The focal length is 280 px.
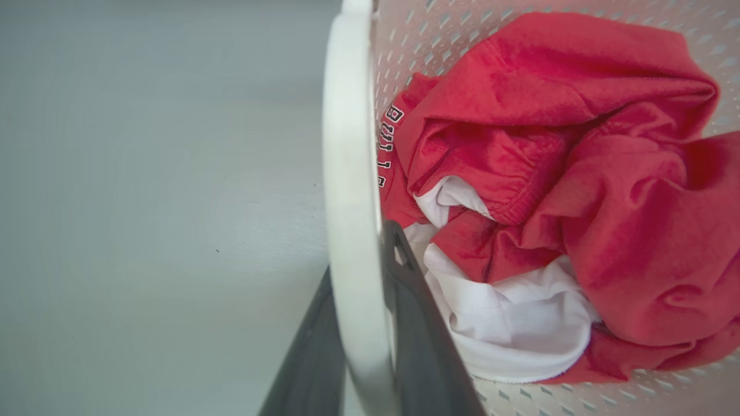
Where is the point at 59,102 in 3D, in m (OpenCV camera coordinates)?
(-0.255, -0.098, 0.215)

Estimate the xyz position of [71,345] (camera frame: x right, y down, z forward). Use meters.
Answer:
(-0.247, 0.103, 0.218)

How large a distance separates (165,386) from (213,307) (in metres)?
0.08

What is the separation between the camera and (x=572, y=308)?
15.9 cm

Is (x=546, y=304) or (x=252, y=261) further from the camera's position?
(x=252, y=261)

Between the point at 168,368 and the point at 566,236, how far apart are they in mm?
308

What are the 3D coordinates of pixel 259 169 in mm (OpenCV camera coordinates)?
(-93, -44, 236)

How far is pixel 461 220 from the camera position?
181mm

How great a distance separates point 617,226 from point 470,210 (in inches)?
2.93

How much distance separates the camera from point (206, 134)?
23.1cm

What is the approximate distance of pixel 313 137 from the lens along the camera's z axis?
9.46 inches

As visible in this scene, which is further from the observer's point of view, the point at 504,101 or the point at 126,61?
the point at 126,61

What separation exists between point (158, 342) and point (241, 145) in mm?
178

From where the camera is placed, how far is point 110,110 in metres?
0.22

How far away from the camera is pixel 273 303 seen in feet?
0.78

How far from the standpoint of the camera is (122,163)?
22.3 centimetres

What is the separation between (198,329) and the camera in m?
0.23

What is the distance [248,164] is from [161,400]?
0.688ft

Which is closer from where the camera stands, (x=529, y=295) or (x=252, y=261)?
(x=529, y=295)

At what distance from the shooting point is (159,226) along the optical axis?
22.7cm

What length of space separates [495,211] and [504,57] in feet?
0.29
